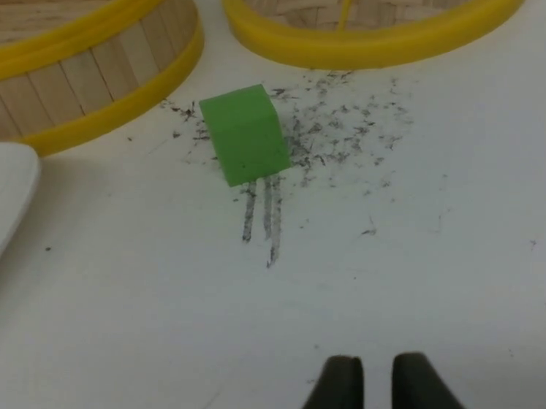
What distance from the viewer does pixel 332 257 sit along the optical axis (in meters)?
0.304

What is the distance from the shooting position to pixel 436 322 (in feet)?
0.865

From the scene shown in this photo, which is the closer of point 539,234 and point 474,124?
point 539,234

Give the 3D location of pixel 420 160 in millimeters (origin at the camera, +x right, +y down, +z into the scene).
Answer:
(77, -23, 343)

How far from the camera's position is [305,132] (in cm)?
38.3

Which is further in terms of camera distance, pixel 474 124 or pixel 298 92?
pixel 298 92

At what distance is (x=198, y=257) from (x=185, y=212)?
0.119ft

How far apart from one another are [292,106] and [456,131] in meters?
0.103

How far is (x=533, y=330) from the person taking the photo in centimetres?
25.0

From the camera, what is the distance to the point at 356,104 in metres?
0.394

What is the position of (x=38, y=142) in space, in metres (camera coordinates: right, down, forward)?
(-0.135, -0.036, 0.408)

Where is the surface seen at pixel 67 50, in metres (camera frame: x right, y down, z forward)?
(-0.112, -0.084, 0.385)

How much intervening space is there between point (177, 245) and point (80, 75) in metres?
0.129

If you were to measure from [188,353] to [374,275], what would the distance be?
86 mm

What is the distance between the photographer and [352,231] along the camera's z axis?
313mm

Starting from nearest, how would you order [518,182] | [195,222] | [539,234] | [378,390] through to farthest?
[378,390]
[539,234]
[518,182]
[195,222]

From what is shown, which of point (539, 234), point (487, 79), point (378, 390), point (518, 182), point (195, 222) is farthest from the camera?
point (487, 79)

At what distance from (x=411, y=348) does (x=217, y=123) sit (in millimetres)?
155

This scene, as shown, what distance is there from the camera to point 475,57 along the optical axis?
0.408 metres

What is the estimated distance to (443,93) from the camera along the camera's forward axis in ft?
1.265

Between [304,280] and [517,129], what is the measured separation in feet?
0.484

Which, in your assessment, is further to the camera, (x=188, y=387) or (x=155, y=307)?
(x=155, y=307)

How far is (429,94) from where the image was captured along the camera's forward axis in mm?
388
